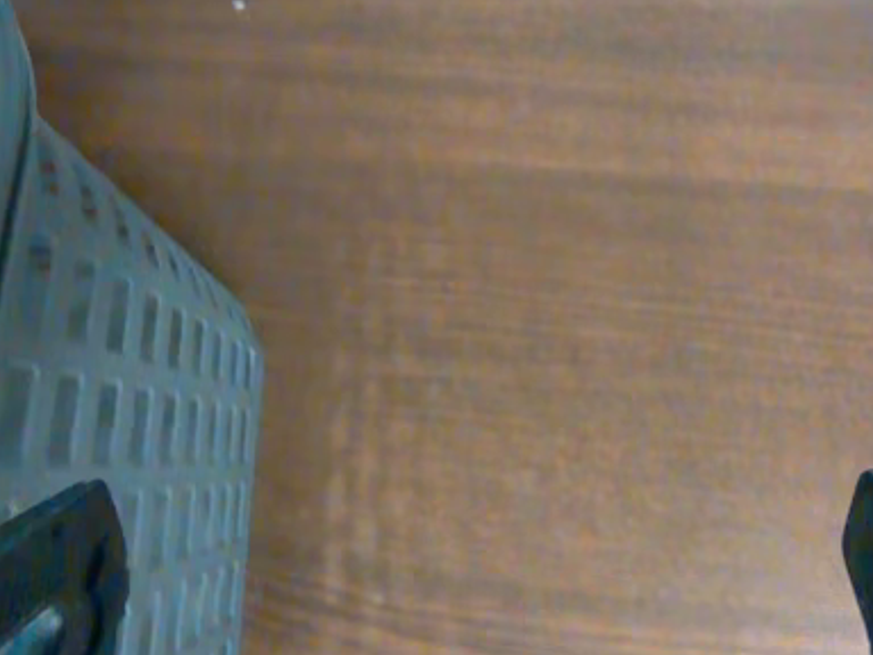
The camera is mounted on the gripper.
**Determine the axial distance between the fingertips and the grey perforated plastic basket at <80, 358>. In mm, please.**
121 millimetres.

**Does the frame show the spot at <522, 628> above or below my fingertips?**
Below.

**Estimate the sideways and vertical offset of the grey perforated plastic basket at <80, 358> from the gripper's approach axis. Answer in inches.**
5.0 inches left and 2.3 inches down.

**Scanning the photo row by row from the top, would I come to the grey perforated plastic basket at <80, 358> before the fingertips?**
Yes.

